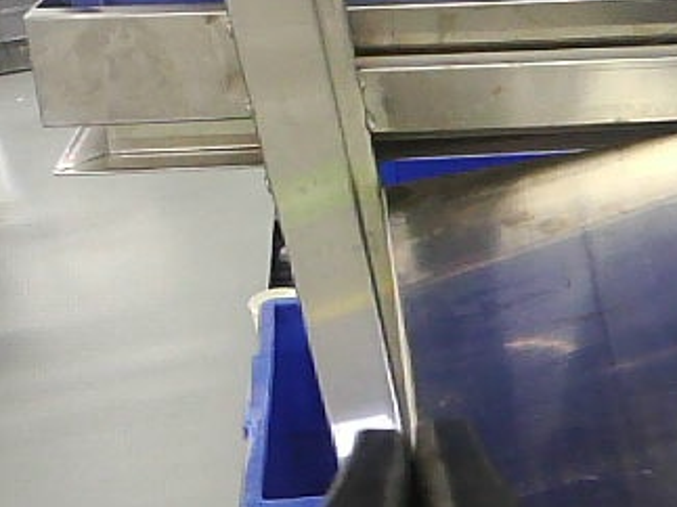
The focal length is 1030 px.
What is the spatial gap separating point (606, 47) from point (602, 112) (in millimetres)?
49

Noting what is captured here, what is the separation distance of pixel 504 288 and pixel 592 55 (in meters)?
0.203

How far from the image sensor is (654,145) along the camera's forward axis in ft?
2.002

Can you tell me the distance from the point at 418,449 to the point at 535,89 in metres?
0.532

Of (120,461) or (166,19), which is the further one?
(120,461)

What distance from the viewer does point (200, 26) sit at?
2.059ft

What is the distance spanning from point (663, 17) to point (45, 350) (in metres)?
1.929

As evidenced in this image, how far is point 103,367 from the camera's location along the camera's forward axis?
2225 mm

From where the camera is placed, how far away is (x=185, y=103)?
0.651 meters

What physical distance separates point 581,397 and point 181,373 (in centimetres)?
179.8

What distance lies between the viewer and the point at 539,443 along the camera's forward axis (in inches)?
14.89

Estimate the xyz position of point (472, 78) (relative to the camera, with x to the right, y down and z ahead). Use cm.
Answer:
(8.0, -10.4, 61.2)

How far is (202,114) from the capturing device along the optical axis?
0.654 m

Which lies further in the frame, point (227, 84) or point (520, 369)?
point (227, 84)

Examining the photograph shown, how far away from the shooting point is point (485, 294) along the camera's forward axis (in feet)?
1.596

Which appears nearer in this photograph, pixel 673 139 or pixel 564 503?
pixel 564 503

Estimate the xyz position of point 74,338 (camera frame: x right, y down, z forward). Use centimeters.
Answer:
(-58.3, 18.8, 235.8)

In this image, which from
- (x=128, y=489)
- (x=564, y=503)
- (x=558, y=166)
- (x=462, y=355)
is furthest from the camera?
(x=128, y=489)

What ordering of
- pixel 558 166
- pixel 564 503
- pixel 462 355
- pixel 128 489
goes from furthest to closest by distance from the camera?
pixel 128 489
pixel 558 166
pixel 462 355
pixel 564 503

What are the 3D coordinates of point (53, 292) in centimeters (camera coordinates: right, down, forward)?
(-69.2, 9.4, 259.6)

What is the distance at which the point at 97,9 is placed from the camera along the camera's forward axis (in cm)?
63.6

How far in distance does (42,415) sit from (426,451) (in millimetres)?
2093

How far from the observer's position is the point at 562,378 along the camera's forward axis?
412 mm
